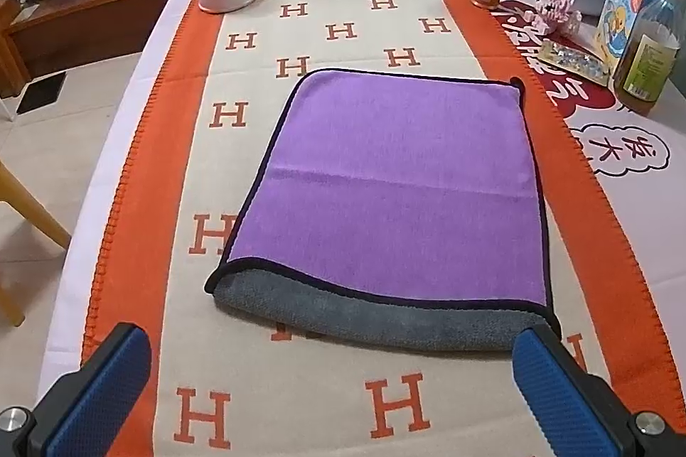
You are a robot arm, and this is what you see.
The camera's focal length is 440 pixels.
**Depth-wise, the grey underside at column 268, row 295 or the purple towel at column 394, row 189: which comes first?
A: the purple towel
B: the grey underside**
B

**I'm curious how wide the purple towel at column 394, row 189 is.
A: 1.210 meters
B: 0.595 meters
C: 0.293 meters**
C

